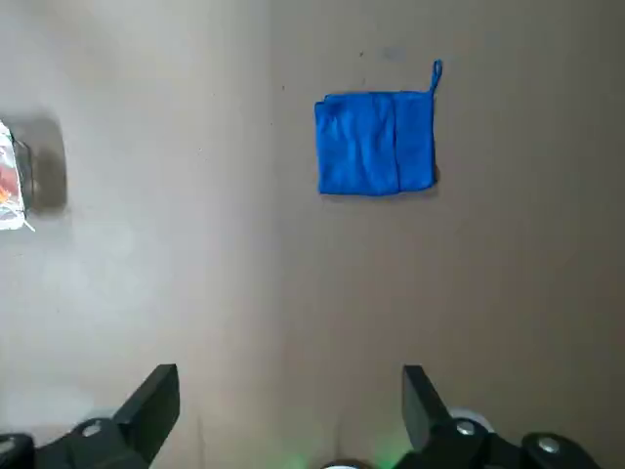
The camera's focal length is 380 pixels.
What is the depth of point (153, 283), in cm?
61.0
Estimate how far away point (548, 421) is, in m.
0.628
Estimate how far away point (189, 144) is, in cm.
57.1
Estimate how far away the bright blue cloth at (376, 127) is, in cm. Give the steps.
Real span ≈ 16.9 cm
Endpoints: (316, 127), (432, 127)
Apparent span = 432 - 316 = 116 px
Distance = focal length * real span / apparent span = 380 * 16.9 / 116 = 55.4 cm
